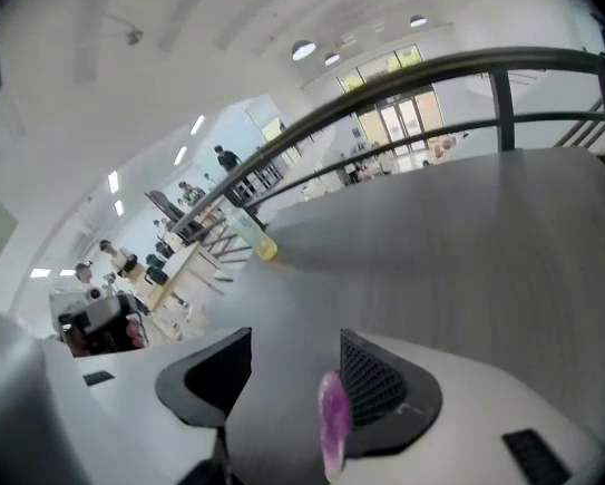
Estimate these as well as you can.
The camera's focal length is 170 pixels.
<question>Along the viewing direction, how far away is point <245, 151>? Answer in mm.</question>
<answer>Its depth is about 5001 mm.</answer>
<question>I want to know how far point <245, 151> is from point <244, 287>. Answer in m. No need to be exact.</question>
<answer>It comes to 5.74 m.</answer>
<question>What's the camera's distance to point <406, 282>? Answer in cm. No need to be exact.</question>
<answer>It's roughly 25 cm from the lens.</answer>
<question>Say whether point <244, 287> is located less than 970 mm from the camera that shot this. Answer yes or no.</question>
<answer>Yes.</answer>
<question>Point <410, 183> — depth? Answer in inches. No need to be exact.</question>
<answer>Depth: 16 in.</answer>
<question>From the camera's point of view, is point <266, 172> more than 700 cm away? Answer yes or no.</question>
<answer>No.</answer>
